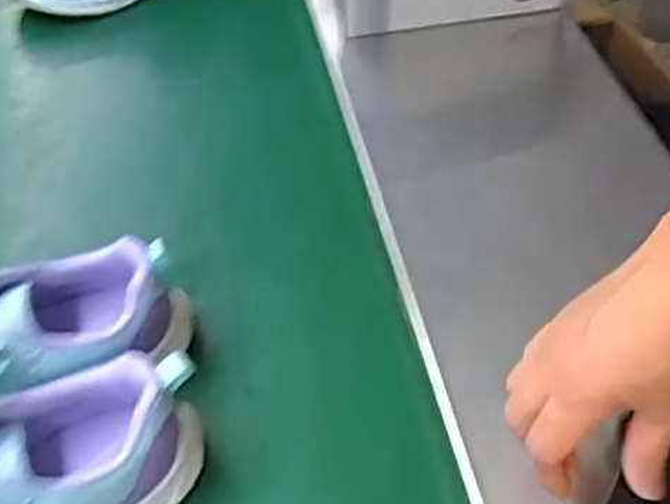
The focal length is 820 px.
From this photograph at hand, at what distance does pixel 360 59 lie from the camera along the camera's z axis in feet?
2.505

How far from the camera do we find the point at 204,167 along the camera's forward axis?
2.266ft

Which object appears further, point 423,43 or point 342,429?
point 423,43

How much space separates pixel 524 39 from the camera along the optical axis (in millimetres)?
773

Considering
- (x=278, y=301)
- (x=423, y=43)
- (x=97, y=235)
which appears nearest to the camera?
(x=278, y=301)

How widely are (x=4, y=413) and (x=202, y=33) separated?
1.492 ft

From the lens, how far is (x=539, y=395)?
39.9cm

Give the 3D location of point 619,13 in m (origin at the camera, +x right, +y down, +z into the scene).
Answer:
(0.744, -0.622, 2.041)

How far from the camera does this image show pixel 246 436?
527mm

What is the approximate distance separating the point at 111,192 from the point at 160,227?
69 millimetres

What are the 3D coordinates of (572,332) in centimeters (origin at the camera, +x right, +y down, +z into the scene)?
(11.5, 3.8, 39.4)

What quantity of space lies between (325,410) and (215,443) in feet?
0.238

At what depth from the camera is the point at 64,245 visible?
2.195 ft

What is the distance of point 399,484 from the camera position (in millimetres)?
520

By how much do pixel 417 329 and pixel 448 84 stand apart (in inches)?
13.22

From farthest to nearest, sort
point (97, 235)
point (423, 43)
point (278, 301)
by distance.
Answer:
point (423, 43)
point (97, 235)
point (278, 301)

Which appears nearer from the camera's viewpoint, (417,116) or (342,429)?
(342,429)

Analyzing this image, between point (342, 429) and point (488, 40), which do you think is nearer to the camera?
point (342, 429)

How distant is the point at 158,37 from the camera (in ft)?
2.612

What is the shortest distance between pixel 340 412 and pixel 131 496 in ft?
0.470

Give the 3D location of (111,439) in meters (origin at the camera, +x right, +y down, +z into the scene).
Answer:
(-0.126, 0.105, 0.499)

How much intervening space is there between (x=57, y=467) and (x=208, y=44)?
1.456 ft

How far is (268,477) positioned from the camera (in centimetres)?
51.2
